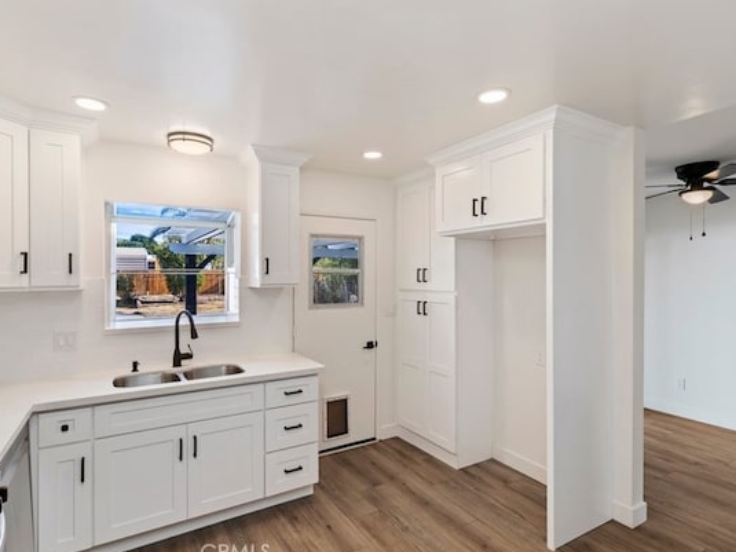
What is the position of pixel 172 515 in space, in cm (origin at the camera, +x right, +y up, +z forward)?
(-114, -140, 245)

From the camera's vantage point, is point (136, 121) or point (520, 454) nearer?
point (136, 121)

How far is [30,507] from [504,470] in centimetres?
313

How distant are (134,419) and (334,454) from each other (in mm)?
1877

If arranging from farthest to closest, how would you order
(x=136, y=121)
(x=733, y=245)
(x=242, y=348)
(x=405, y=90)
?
1. (x=733, y=245)
2. (x=242, y=348)
3. (x=136, y=121)
4. (x=405, y=90)

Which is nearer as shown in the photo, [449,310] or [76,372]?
[76,372]

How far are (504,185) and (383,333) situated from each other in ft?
6.33

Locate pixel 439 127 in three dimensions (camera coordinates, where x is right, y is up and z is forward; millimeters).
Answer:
(448, 936, 2646)

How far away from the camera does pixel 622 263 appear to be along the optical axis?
2.72 metres

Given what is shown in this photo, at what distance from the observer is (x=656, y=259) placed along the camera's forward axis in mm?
4860

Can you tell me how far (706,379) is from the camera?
4500mm

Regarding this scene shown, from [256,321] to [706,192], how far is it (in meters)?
3.89

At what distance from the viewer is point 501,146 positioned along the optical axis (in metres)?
2.69

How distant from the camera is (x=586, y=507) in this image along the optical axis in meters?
2.63

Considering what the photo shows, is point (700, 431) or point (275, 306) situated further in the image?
point (700, 431)

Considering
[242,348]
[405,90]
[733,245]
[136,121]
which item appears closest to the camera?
[405,90]

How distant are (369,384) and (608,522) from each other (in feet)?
6.68

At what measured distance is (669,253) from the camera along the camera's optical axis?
4755 mm

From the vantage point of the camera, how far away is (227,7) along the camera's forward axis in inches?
56.1

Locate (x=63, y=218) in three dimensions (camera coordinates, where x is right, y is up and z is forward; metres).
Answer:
(-1.79, 0.34, 2.42)

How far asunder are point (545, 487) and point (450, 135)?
8.73ft

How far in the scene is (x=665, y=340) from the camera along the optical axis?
15.8 ft

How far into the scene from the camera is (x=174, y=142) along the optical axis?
2.66 m
